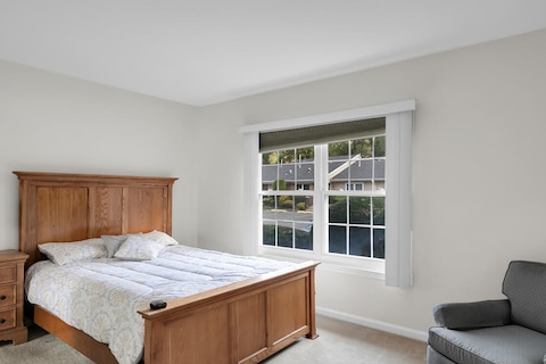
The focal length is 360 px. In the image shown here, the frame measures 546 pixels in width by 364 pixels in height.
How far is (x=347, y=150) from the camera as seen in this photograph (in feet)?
12.5

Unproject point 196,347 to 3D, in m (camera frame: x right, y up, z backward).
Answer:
(-0.48, -1.04, -2.20)

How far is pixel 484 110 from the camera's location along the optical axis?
2910 millimetres

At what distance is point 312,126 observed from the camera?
391 cm

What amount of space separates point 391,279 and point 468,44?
2.09 m

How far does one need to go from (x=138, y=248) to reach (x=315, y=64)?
249 cm

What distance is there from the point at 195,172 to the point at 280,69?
2.14m

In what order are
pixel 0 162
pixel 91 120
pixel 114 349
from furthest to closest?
1. pixel 91 120
2. pixel 0 162
3. pixel 114 349

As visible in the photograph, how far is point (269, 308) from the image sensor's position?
2.74m

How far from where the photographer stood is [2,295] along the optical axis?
9.82 ft

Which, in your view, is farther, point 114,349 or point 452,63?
point 452,63

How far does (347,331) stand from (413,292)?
718mm

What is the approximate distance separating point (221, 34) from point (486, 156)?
2.31 metres

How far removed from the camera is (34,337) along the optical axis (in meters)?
3.21

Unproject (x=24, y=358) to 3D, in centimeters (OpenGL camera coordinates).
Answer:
(-197, -140, -279)

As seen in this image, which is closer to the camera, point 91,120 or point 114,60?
point 114,60

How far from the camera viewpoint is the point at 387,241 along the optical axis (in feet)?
10.8

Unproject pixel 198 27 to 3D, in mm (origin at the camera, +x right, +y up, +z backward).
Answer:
(-551, 1138, -2728)

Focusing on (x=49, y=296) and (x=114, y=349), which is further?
(x=49, y=296)

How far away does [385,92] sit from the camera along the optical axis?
3432 mm

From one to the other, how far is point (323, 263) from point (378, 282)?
641 mm

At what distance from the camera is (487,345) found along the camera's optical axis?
2.00 meters

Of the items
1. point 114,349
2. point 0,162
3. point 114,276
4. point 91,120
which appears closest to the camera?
point 114,349
